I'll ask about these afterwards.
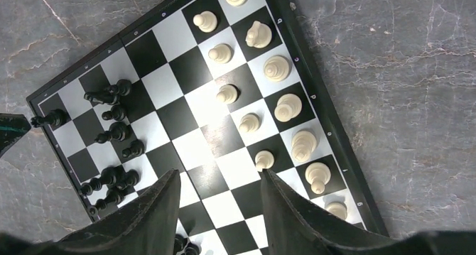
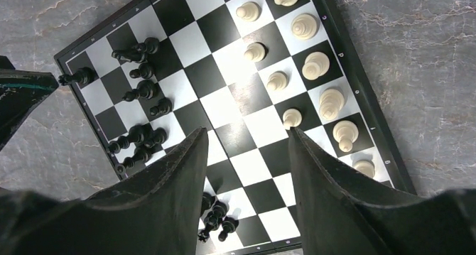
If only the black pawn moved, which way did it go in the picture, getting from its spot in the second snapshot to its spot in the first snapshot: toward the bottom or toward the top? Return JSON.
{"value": "toward the bottom"}
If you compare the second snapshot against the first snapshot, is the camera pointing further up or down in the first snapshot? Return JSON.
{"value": "up"}
